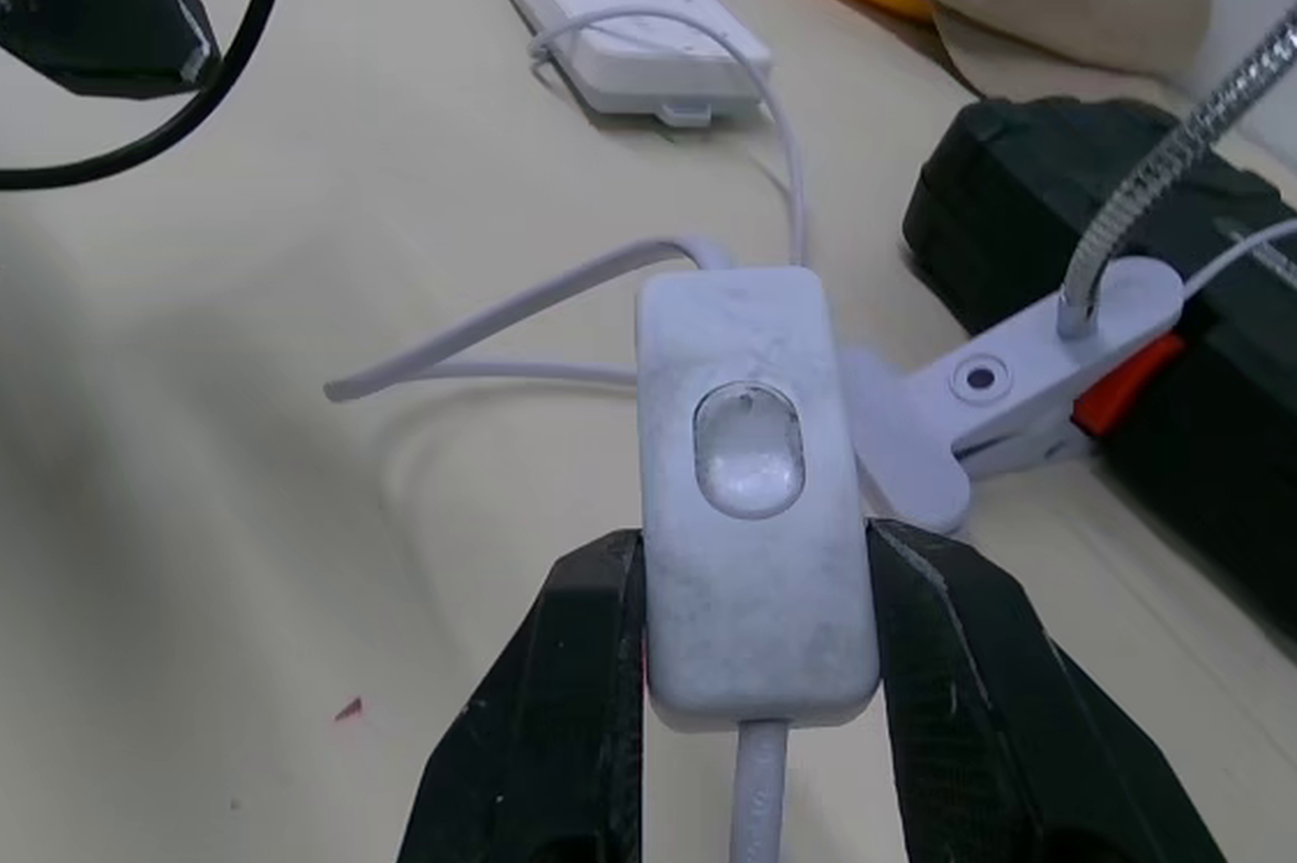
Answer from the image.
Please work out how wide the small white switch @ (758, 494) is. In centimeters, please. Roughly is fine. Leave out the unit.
1
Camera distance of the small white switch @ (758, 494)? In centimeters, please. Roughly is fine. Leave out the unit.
10
